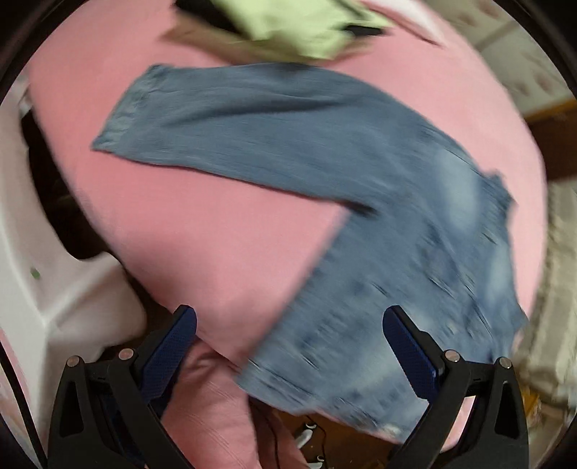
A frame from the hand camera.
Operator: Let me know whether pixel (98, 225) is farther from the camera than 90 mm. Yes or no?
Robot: yes
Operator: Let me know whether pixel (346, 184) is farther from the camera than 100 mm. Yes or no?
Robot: yes
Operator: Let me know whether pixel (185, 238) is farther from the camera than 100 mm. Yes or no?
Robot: yes
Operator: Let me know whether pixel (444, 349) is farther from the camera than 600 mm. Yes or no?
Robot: no
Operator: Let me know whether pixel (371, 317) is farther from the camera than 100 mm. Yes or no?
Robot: yes
